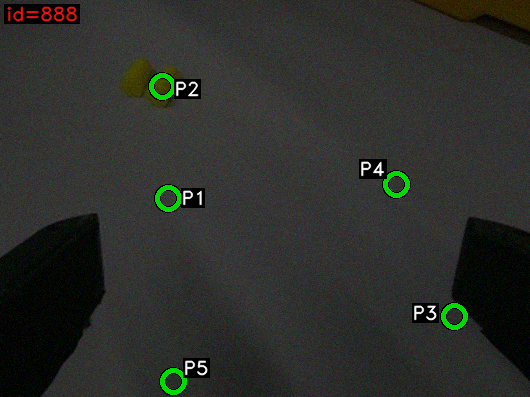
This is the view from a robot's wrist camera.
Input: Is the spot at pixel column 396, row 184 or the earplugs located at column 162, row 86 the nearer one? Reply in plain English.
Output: Between the spot at pixel column 396, row 184 and the earplugs located at column 162, row 86, the one closer to the camera is the spot at pixel column 396, row 184.
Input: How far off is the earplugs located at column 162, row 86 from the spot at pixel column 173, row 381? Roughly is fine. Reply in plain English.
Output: Going straight from the spot at pixel column 173, row 381 to the earplugs located at column 162, row 86 covers 14 cm.
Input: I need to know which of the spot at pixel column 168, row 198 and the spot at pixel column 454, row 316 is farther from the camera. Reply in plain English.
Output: For the spot at pixel column 168, row 198 versus the spot at pixel column 454, row 316, the deeper object is the spot at pixel column 168, row 198.
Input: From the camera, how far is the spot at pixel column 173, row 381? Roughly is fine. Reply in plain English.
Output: Measured from the camera, the spot at pixel column 173, row 381 is 12 cm away.
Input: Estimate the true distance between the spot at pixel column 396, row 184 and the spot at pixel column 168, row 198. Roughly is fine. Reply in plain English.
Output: The distance of the spot at pixel column 396, row 184 from the spot at pixel column 168, row 198 is about 10 cm.
